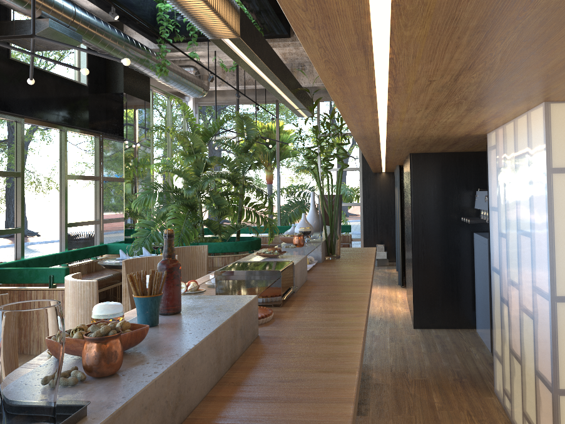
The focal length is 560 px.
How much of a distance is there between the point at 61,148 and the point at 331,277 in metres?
6.02

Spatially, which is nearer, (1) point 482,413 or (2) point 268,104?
(1) point 482,413

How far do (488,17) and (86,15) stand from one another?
6327 mm

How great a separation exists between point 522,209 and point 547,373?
3.10 feet

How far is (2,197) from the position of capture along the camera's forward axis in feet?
23.2

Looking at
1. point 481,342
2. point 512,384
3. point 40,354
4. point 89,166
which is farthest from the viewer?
point 89,166

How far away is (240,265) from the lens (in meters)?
2.89

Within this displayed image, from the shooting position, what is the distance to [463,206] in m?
6.23

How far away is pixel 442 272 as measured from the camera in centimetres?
630

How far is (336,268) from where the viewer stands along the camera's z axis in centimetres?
395

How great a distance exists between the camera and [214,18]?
2.29 metres

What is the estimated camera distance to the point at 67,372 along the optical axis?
1.25 meters

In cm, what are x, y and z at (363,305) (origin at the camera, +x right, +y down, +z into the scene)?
(38, 44, 264)

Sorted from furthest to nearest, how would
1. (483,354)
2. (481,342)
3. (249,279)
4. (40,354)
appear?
(481,342) > (483,354) > (249,279) > (40,354)

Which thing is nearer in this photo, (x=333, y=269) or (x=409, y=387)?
(x=333, y=269)

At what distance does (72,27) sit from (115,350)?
6.19 meters

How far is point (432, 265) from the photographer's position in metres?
6.32

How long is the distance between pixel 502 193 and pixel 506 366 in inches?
47.5

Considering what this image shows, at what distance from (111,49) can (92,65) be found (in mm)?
1487

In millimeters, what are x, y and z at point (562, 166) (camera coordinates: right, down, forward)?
(1422, -229, 2701)

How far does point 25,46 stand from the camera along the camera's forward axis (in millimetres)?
6554

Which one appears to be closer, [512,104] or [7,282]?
[512,104]

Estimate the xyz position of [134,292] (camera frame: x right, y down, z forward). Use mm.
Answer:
(-428, 232, 1689)
